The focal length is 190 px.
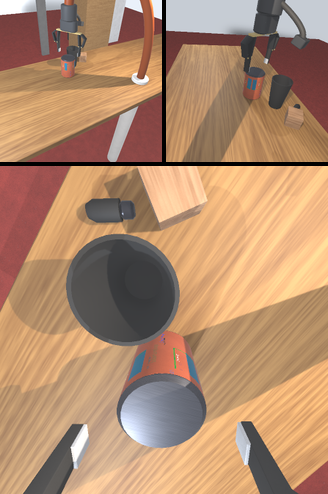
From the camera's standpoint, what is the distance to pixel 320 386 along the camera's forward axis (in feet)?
0.905

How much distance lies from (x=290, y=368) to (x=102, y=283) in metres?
0.269

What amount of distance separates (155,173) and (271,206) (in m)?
0.133

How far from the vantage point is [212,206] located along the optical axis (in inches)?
8.06

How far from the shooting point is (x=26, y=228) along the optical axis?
3.364 feet

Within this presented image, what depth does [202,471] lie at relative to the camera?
33.3 cm

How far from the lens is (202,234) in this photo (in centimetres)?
21.4

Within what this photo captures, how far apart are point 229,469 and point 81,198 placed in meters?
0.445

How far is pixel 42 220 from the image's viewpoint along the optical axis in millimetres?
1012

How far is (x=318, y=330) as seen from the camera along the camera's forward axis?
0.813 feet

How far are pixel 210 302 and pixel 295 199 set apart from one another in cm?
14.4

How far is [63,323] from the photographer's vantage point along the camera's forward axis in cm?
25.2

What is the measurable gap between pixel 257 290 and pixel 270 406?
0.593ft

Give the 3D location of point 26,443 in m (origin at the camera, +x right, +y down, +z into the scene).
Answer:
(-0.205, 0.171, 0.315)

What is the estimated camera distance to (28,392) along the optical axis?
28.5 centimetres

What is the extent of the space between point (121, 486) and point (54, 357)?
253 millimetres

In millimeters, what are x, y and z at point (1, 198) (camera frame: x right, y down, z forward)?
(-776, -640, 985)

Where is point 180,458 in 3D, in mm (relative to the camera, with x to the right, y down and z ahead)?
(28, 210, 324)
